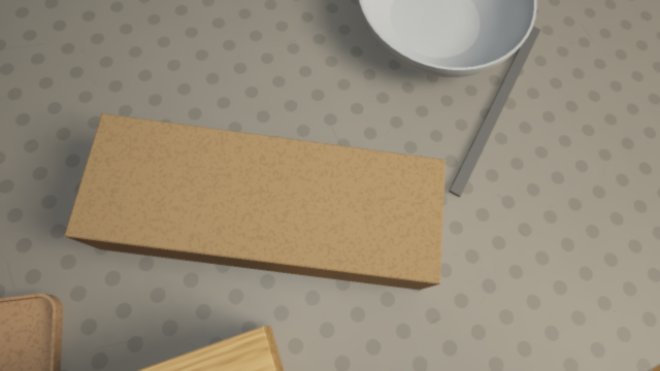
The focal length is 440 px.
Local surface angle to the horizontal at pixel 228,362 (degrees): 0
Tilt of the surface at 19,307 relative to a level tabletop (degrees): 0
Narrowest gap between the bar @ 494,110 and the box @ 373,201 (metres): 0.020
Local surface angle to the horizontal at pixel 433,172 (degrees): 0
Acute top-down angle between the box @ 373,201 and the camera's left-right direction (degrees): 7
